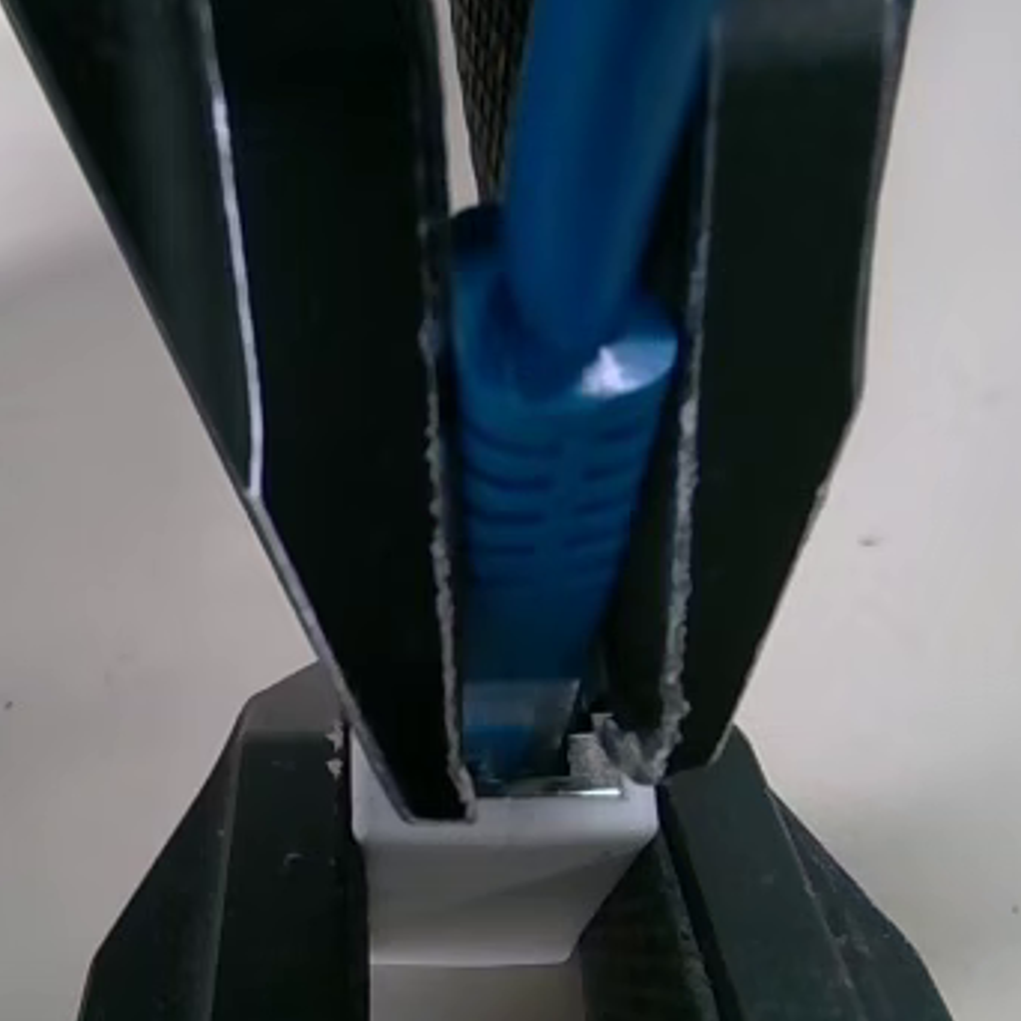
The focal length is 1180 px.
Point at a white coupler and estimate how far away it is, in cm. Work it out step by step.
Location: (470, 870)
Opposite edges: (365, 853), (637, 853)
Span in the image = 637 - 365 = 272 px
Actual span ≈ 1.7 cm
Depth = focal length * actual span / span in the image = 1180 * 1.7 / 272 = 7.4 cm
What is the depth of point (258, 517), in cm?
5.5
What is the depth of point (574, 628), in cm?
6.0
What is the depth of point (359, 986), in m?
0.064
